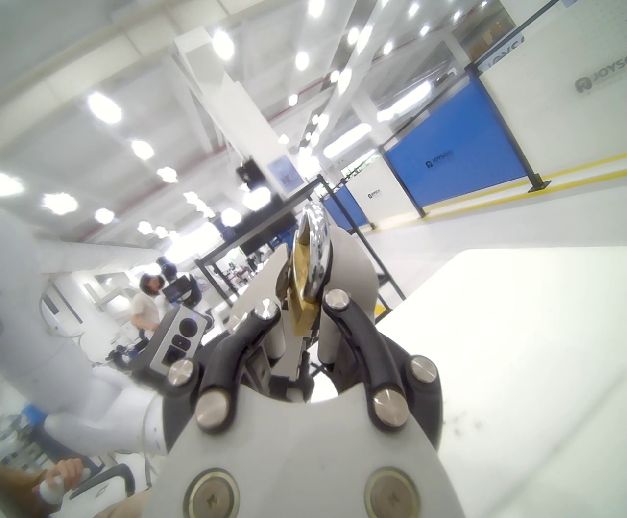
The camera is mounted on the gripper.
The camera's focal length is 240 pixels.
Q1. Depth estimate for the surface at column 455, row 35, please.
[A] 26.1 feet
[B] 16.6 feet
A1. B

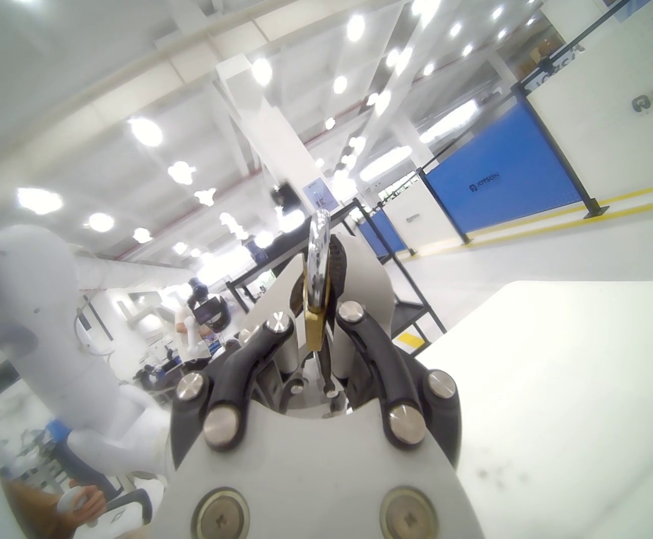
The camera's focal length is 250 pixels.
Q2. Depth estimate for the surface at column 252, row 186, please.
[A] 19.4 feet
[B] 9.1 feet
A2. A

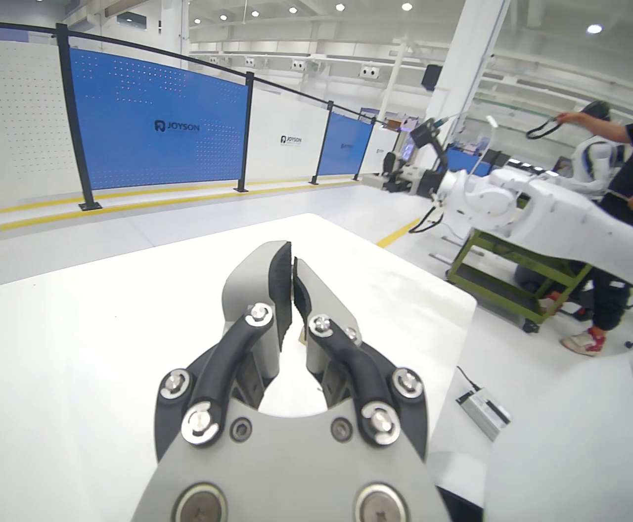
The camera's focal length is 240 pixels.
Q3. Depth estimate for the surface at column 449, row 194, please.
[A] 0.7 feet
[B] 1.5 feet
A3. B

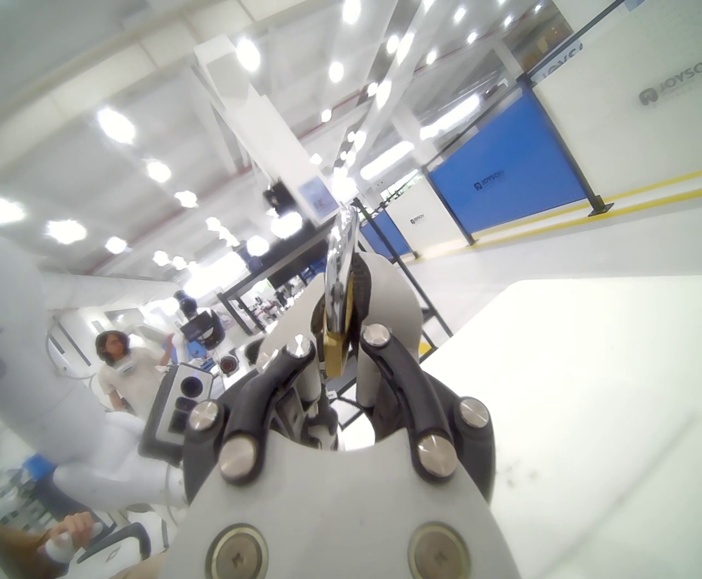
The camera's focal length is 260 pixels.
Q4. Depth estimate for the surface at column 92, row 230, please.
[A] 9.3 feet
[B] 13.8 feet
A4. B

